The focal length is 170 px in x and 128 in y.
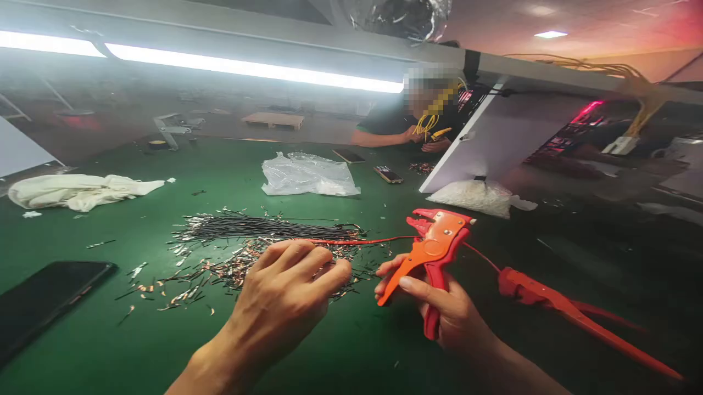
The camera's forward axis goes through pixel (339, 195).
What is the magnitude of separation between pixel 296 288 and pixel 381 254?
227 mm

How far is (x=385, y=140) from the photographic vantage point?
2.660 ft

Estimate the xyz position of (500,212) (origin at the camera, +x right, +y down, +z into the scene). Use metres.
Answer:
(0.415, 0.058, 0.448)

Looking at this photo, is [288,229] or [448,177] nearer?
[288,229]

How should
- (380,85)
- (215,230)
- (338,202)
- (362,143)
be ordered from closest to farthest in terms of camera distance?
1. (380,85)
2. (215,230)
3. (338,202)
4. (362,143)

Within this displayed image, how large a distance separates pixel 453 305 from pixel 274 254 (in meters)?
0.170

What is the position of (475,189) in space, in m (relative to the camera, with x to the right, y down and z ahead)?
(0.349, -0.024, 0.446)

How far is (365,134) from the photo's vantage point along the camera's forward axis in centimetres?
85.6

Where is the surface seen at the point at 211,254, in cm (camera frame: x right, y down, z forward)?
(-21.1, 12.8, 28.6)

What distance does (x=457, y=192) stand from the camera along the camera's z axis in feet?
1.478

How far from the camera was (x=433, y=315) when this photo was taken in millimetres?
172

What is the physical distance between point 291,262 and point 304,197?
31.3 centimetres

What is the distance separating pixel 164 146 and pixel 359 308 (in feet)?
2.875

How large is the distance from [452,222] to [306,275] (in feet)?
0.581

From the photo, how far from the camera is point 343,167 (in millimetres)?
586

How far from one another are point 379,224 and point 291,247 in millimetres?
276

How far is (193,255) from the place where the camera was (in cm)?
28.0

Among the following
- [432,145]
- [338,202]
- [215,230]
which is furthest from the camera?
[432,145]

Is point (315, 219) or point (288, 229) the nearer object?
point (288, 229)

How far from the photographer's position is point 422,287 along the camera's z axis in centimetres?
17.3

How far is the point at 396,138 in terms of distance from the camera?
0.791 m

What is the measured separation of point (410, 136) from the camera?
742mm

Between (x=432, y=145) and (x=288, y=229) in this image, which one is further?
(x=432, y=145)
